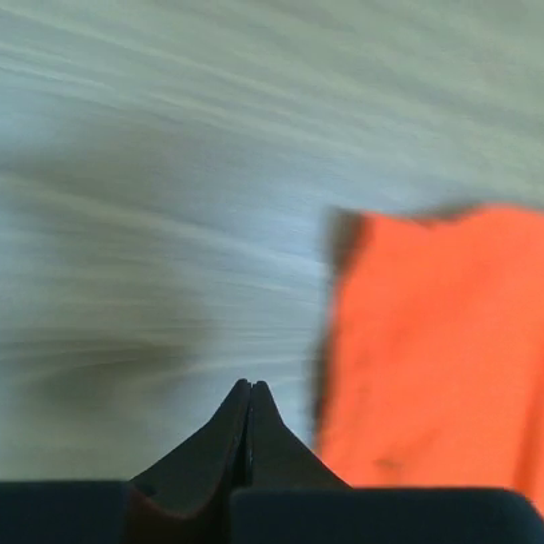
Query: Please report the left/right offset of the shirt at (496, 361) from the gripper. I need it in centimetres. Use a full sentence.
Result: The horizontal offset in the image from the tool tip to the shirt at (496, 361) is 9.6 cm right.
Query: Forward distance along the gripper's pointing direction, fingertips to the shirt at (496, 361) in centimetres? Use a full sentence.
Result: In the pointing direction, the distance still to close between the jaws and the shirt at (496, 361) is 3.9 cm.
